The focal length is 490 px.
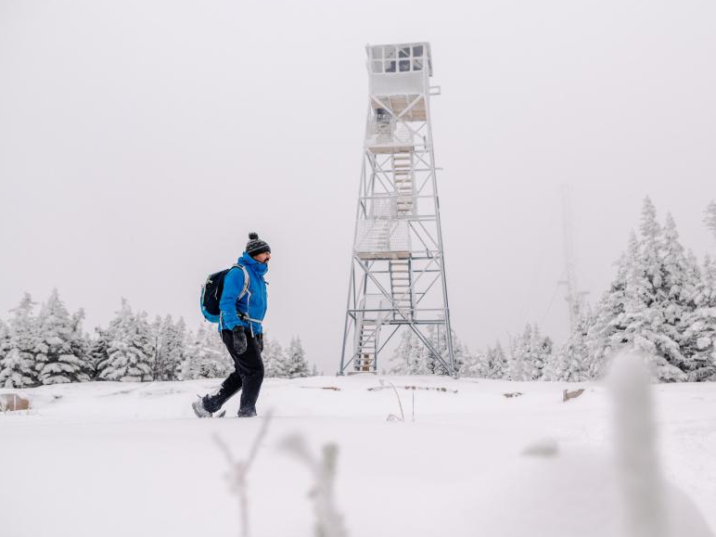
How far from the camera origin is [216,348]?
3704 cm

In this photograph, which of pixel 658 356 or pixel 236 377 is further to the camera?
pixel 658 356

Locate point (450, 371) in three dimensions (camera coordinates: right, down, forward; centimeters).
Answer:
(262, 291, 1373)

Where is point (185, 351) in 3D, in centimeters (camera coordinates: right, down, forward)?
(-1302, 635, 3824)

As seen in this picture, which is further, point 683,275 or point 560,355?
point 560,355

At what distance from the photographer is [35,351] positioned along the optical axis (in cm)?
2794

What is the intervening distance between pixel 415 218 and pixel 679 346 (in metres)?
9.34

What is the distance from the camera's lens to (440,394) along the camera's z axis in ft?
27.6

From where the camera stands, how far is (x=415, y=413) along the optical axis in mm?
5779

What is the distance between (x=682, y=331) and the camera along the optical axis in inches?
591

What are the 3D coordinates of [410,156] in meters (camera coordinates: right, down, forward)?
(1.72, -3.66, 15.96)

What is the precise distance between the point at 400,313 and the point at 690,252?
448 inches

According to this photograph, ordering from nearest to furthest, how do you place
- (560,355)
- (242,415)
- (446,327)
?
(242,415) → (446,327) → (560,355)

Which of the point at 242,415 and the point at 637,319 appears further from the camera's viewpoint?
the point at 637,319

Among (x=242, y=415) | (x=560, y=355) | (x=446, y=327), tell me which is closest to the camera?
(x=242, y=415)

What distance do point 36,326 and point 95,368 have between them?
7.57 metres

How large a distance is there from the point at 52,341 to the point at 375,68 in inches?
926

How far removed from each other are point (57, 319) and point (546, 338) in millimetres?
34908

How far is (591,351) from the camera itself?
17.8 m

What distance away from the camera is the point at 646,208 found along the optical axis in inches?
626

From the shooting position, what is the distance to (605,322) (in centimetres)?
1645

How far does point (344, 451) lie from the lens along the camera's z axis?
1.23 metres

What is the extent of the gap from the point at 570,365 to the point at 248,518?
1027 inches
